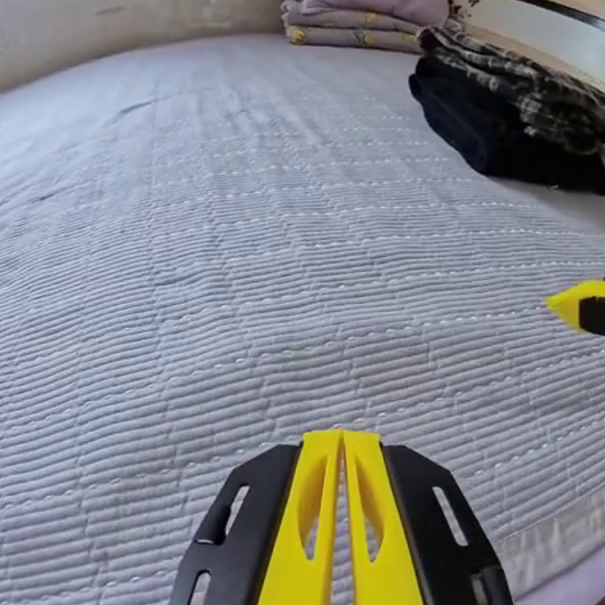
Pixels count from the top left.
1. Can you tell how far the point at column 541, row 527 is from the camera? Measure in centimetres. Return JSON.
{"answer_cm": 22.2}
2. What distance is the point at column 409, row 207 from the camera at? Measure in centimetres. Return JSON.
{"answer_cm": 53.7}
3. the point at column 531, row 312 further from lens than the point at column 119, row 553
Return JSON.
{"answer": true}
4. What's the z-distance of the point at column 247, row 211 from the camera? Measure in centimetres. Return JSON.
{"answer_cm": 50.9}
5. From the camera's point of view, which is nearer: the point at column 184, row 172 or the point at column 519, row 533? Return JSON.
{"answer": "point at column 519, row 533"}
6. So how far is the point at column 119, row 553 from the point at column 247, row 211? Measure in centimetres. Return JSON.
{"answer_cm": 42.1}
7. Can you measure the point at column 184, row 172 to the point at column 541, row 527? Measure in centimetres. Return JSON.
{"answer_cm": 65.9}
